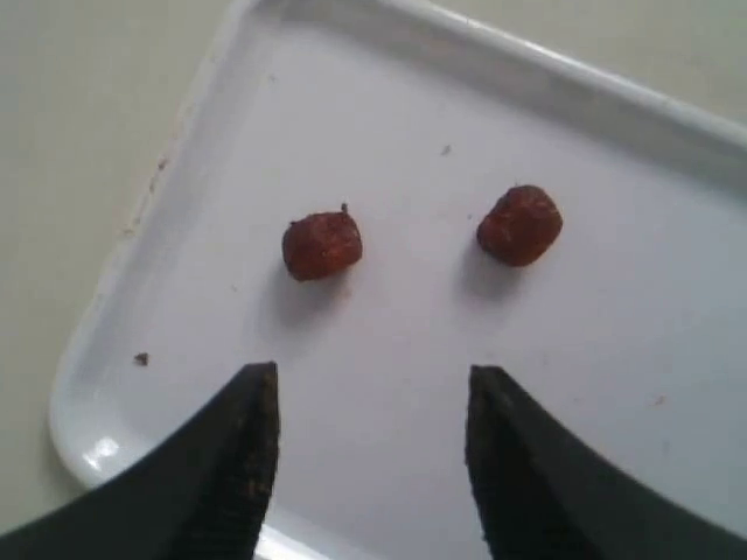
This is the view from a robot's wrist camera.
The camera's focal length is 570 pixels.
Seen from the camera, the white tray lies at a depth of 202 mm.
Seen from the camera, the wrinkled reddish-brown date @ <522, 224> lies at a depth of 174 mm.
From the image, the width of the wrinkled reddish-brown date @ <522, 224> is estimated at 24 mm.
